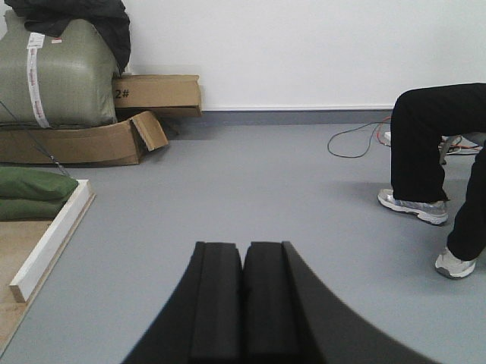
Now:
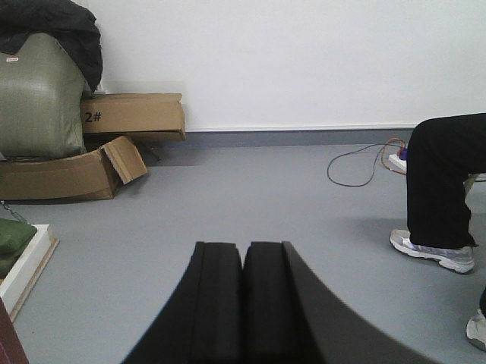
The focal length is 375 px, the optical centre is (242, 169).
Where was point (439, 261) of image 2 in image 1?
[417, 214]
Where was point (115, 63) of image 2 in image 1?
[141, 47]
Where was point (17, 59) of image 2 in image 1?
[61, 41]
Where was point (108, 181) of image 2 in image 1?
[135, 149]
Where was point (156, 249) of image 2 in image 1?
[178, 203]
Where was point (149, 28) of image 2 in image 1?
[171, 16]
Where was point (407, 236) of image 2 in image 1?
[391, 194]
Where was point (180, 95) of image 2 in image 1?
[197, 76]
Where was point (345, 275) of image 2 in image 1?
[337, 224]
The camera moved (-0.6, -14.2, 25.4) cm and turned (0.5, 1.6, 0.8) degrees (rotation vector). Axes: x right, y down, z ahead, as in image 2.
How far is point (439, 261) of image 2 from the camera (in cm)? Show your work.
Same point in image 1: (417, 214)
Lens distortion: small
With the camera's turn undone = (417, 214) rotated by (-0.5, -1.6, -0.8) degrees = (405, 214)
Shift in y = 214 − 261 = -47 px
Pixels from centre = 214 − 169 = 45 px
Depth = (focal length × move down − pixels from centre × move ahead) / shift = (375 × (-14.2) − 45 × 25.4) / (-47) = (-5325 − 1143) / (-47) = -6468 / (-47) = 137.6 cm
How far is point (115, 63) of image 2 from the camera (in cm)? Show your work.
Same point in image 1: (141, 47)
Lens distortion: small
With the camera's turn undone = (141, 47) rotated by (-0.5, -1.6, -0.8) degrees = (128, 51)
Shift in x = 128 − 115 = 13 px
Pixels from centre = 128 − 242 = -114 px
Depth = (focal length × move right − pixels from centre × move ahead) / shift = (375 × (-0.6) − (-114) × 25.4) / 13 = (-225 − (-2895.6)) / 13 = 2670.6 / 13 = 205.4 cm
